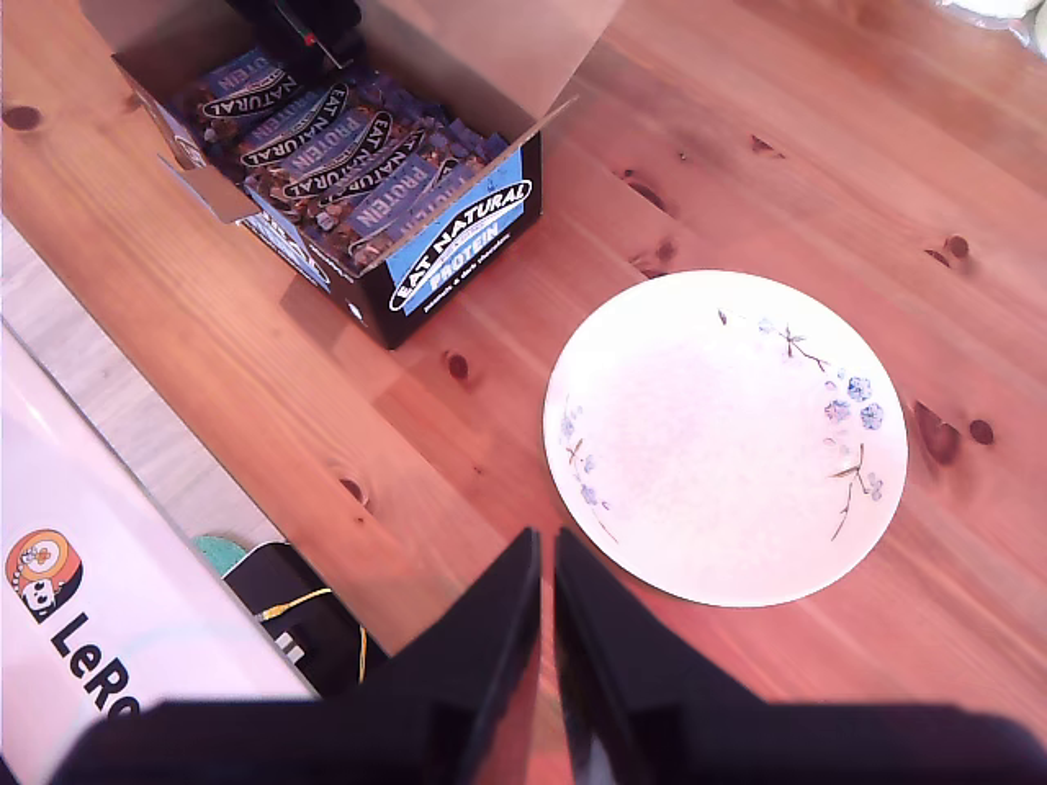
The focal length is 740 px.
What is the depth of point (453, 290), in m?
0.47
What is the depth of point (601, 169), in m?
0.52
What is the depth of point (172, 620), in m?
0.39
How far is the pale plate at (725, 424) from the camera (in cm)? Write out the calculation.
Physical span ≈ 19.4 cm
Opposite edges: (562, 357), (888, 520)
Span in pixels = √((888 − 562)² + (520 − 357)²) = 364 px
Distance = focal length × physical span / span in pixels = 740 × 19.4 / 364 = 39.4 cm
